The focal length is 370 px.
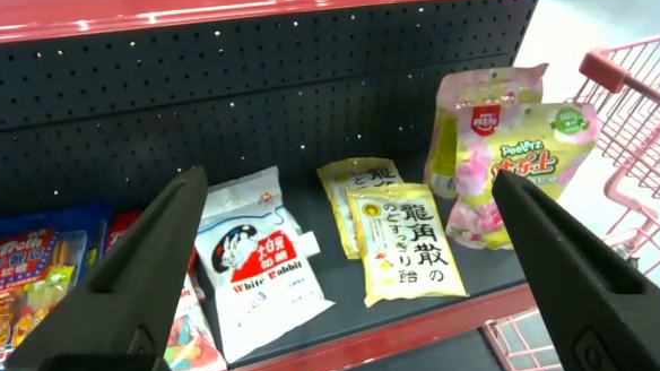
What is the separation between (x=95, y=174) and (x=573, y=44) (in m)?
2.627

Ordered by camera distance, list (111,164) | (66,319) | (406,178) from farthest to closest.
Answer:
(406,178) → (111,164) → (66,319)

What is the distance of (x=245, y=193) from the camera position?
52.7cm

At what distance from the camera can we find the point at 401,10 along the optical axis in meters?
0.513

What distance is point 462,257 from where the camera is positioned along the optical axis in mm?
523

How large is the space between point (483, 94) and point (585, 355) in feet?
1.567

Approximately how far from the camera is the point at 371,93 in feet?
1.914

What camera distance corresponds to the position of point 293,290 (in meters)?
0.452

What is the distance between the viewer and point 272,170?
596 millimetres

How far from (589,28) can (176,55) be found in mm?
2825

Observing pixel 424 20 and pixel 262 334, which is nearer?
pixel 262 334

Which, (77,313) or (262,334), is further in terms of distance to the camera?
(262,334)

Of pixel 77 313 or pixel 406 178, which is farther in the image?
pixel 406 178

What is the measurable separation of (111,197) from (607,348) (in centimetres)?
60.8

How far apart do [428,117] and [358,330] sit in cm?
38.2

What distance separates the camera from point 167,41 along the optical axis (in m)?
0.447

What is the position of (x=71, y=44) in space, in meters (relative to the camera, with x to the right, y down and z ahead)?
(-0.291, -0.159, 0.419)

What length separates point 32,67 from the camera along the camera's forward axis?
0.420 m

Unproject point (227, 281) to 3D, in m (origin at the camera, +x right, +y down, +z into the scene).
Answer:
(-0.124, 0.116, 0.446)

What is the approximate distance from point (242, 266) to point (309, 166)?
0.754 feet

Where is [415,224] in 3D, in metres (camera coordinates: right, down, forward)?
(0.123, 0.057, 0.534)

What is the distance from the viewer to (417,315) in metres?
0.463

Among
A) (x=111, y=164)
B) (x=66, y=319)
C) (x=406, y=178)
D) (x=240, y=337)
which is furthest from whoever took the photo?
(x=406, y=178)
